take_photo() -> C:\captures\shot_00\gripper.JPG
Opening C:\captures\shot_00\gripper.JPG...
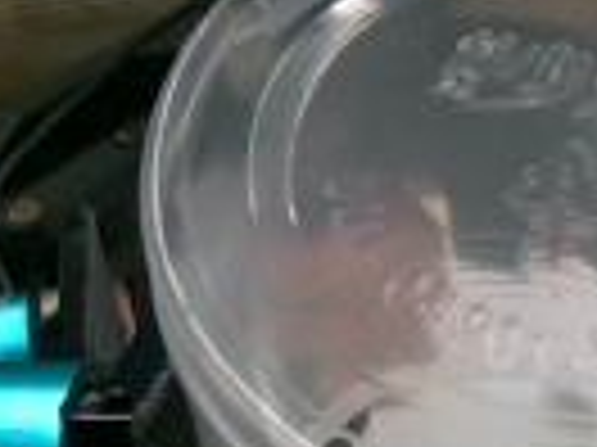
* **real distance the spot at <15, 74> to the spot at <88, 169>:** 1993 millimeters
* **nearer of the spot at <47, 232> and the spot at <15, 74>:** the spot at <47, 232>
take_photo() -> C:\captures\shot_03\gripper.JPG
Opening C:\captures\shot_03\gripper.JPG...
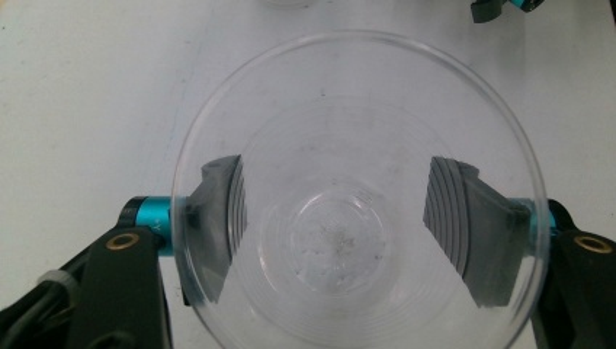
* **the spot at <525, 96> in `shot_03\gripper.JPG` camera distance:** 211 millimeters
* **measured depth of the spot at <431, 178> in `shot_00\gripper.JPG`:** 79 millimeters
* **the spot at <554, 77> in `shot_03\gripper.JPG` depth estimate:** 215 millimeters
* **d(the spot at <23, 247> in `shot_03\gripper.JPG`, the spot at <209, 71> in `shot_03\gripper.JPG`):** 169 millimeters
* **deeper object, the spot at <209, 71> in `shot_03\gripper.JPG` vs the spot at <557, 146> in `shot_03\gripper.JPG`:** the spot at <209, 71> in `shot_03\gripper.JPG`
